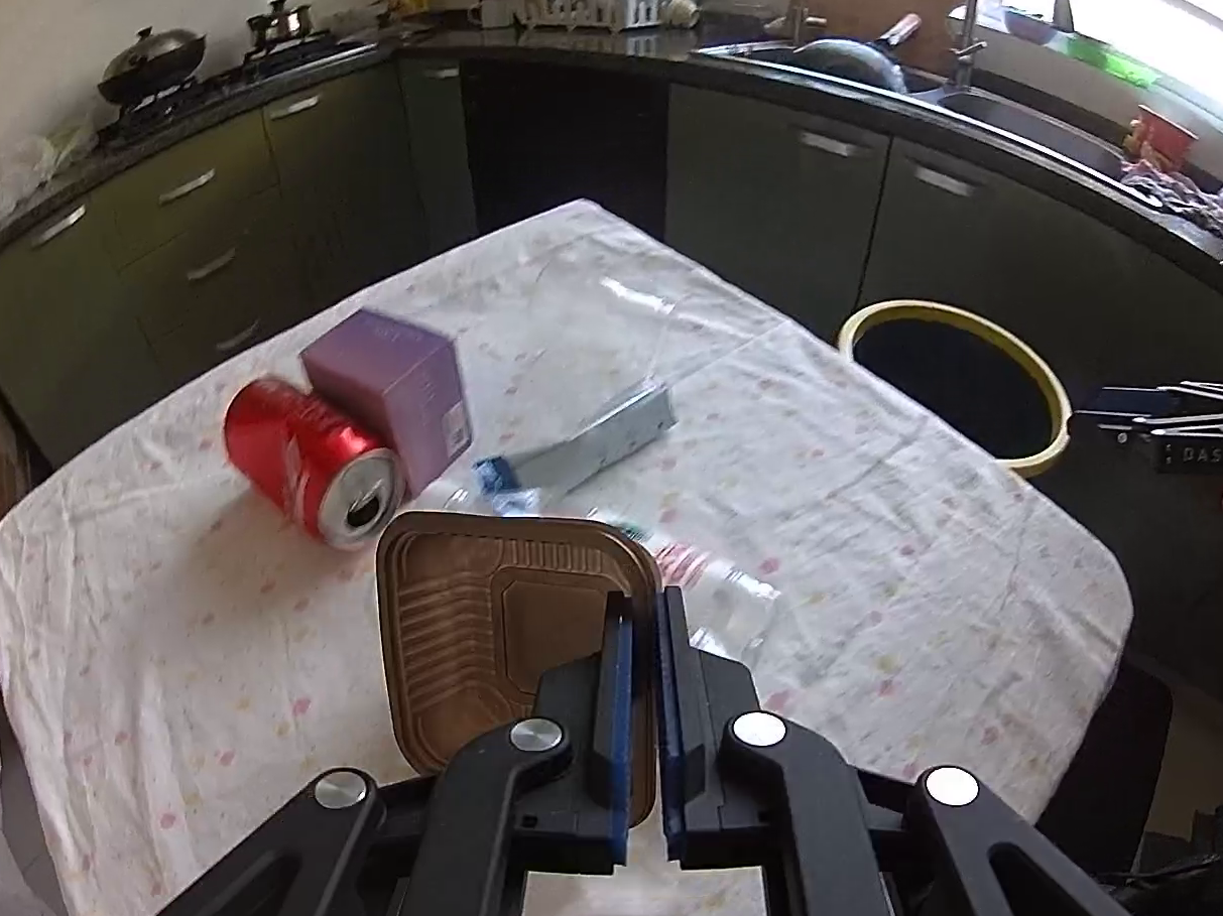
What depth would a depth sensor at the camera report for the red can @ (x=333, y=478), in cm? No need to be exact.
Answer: It's roughly 27 cm from the lens.
What depth would a depth sensor at the camera report for the brown plastic tray @ (x=484, y=601), in cm? No need to be exact.
Answer: It's roughly 13 cm from the lens.
What depth would a depth sensor at the camera report for the purple box @ (x=388, y=374), in cm? No need to be exact.
Answer: It's roughly 29 cm from the lens.
What depth would a depth sensor at the camera report for the white dotted cloth @ (x=187, y=655), in cm? No need to be exact.
Answer: It's roughly 26 cm from the lens.
Tell me how wide the purple box @ (x=388, y=374) is. Measure in cm. No need to be exact.
Answer: 6 cm
